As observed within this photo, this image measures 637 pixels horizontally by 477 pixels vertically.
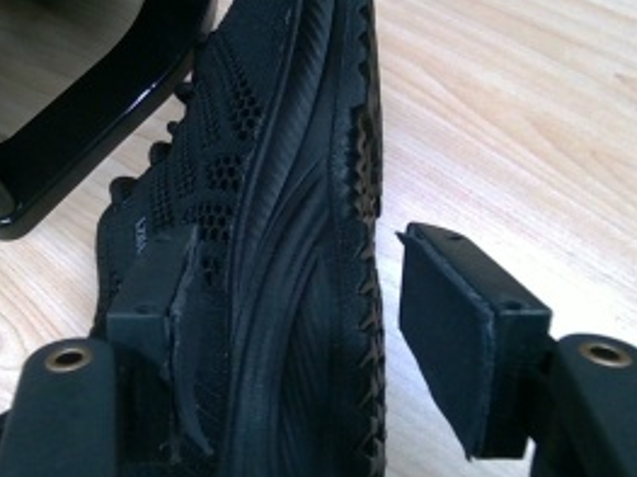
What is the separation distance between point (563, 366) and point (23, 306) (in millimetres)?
214

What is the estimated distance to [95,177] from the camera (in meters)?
0.25

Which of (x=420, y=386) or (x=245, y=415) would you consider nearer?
(x=245, y=415)

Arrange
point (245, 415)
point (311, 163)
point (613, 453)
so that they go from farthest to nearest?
1. point (311, 163)
2. point (245, 415)
3. point (613, 453)

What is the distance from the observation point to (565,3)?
0.32 m

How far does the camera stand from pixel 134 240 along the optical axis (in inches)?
7.04

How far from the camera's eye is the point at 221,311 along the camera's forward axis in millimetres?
142

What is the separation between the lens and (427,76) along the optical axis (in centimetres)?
28.8

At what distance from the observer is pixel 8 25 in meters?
0.29

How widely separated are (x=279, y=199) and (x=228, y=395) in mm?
55

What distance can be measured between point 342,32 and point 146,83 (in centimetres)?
13.5

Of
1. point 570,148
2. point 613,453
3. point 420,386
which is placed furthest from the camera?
point 570,148

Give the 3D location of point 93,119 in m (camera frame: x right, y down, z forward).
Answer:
(-0.110, -0.058, 0.246)

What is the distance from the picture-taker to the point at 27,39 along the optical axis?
28.2 centimetres

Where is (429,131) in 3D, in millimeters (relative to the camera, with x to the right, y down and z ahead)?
(55, -54, 271)

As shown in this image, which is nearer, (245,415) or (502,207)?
(245,415)

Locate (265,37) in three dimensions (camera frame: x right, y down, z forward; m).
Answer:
(-0.018, -0.068, 0.174)

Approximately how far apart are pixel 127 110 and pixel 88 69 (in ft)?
0.16

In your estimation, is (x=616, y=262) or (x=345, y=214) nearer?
(x=345, y=214)

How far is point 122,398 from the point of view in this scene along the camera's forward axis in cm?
6.5

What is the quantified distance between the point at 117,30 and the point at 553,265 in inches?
10.14

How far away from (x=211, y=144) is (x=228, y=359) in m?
0.07

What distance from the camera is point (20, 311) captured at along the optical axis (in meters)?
0.21
